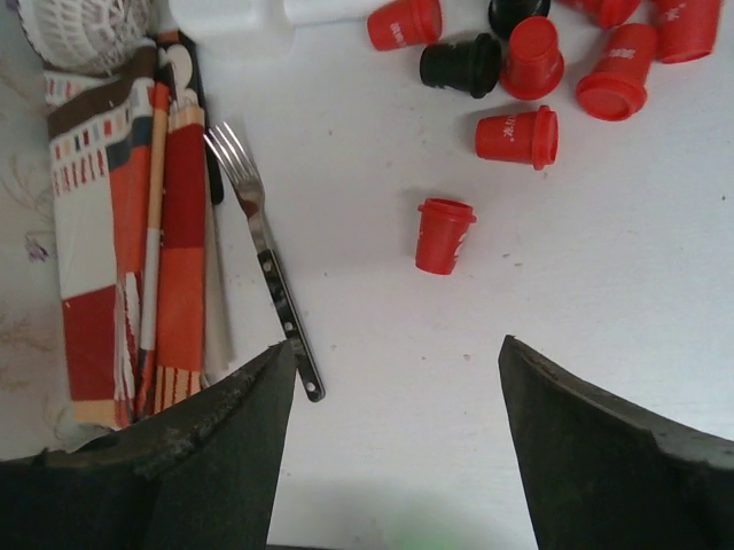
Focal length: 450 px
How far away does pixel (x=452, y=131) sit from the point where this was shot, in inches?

roughly 11.6 in

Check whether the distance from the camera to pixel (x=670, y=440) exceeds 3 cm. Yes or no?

yes

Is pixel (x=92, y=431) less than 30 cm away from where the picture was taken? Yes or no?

no

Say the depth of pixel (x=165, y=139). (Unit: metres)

roughly 0.348 m

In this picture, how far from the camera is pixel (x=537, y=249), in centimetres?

roughly 27.9 cm

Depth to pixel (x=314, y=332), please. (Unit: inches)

roughly 13.0 in

